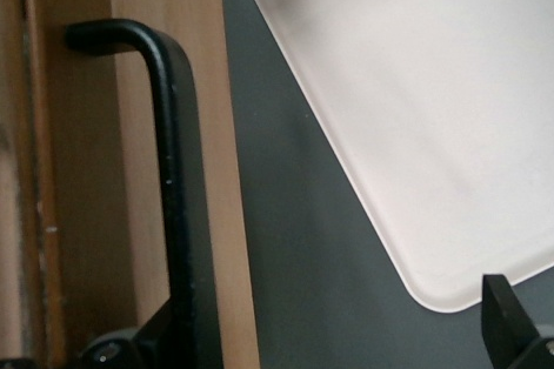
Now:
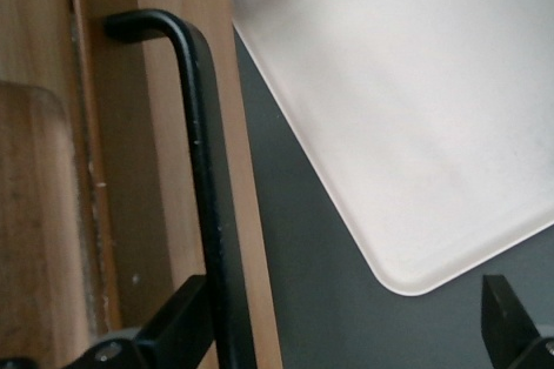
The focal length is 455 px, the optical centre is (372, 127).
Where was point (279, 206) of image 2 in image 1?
[305, 211]
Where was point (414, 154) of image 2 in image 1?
[453, 162]
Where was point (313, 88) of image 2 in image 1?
[346, 87]
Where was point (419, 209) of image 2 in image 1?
[456, 221]
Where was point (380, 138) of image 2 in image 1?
[417, 143]
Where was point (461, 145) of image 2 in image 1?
[504, 154]
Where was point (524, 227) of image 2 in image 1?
out of view
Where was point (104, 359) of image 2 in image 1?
on the gripper
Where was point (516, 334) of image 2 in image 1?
on the gripper
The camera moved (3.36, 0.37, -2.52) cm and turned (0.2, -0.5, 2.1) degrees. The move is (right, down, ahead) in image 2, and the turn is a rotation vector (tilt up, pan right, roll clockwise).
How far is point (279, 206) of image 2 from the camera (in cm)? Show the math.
Same point in image 1: (305, 211)
Lens distortion: small
With the camera's turn undone = (305, 211) rotated by (-0.2, 0.5, -2.1) degrees = (312, 215)
Parallax in x = 312 - 279 = 33 px
Pixels from centre = 312 - 372 = -60 px
Depth = (focal length * move right - pixels from centre * move ahead) / parallax = (455 * 3.36 - (-60) * (-2.52)) / 33 = (1528.8 - 151.2) / 33 = 1377.6 / 33 = 41.7 cm
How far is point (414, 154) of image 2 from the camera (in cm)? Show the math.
Same point in image 1: (453, 162)
Lens distortion: small
With the camera's turn undone = (453, 162) rotated by (-0.2, 0.5, -2.1) degrees = (458, 161)
Parallax in x = 458 - 414 = 44 px
Pixels from centre = 458 - 372 = 86 px
Depth = (focal length * move right - pixels from centre * move ahead) / parallax = (455 * 3.36 - 86 * (-2.52)) / 44 = (1528.8 - (-216.72)) / 44 = 1745.52 / 44 = 39.7 cm
